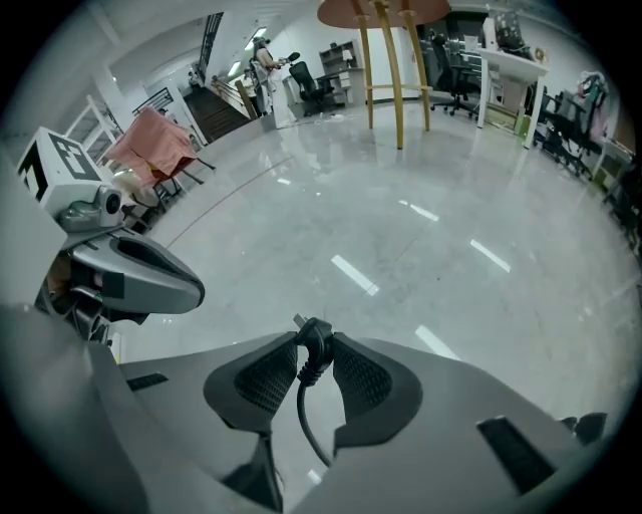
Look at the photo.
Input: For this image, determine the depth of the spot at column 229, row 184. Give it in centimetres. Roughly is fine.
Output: 82 cm.
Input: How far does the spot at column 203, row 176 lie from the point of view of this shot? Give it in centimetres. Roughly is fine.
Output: 148 cm.
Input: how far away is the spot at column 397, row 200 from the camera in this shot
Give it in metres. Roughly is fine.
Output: 0.35 m.
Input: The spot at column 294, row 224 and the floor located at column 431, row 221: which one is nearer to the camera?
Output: The floor located at column 431, row 221.
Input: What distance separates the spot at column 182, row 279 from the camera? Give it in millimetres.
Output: 98 mm.
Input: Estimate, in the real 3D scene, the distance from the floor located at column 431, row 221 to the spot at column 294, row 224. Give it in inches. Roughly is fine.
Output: 13 in.
